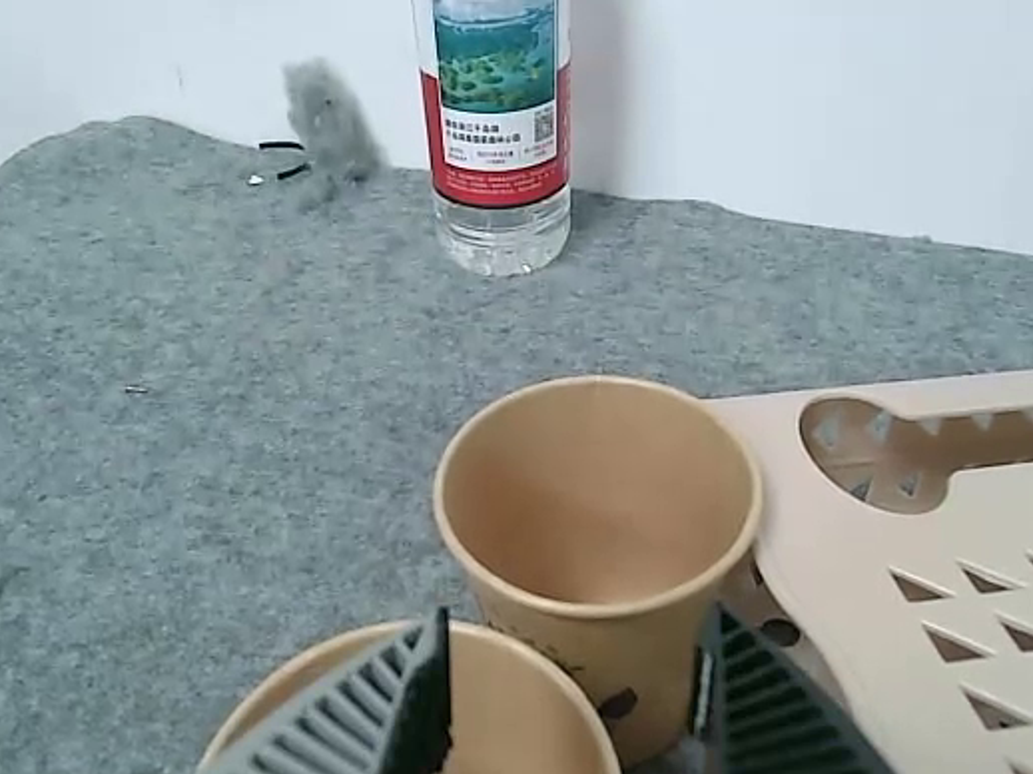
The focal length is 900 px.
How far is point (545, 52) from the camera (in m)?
0.331
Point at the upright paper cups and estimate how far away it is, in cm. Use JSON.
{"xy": [601, 541], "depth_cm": 23.5}
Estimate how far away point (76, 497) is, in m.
0.292
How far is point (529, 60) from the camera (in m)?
0.329
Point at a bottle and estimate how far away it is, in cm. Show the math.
Position in the image: (499, 120)
Edge pixels: (427, 138), (569, 134)
Apparent size = sqrt((569 - 427)^2 + (138 - 134)^2) = 142 px
Physical size: about 5.5 cm
Distance from the camera = focal length * physical size / apparent size = 900 * 5.5 / 142 = 34.9 cm
